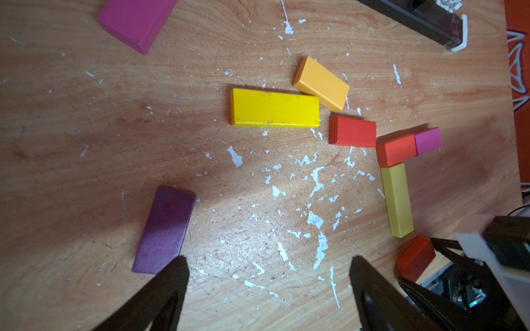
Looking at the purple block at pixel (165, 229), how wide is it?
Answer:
1.1 inches
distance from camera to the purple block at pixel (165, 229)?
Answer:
5.5 inches
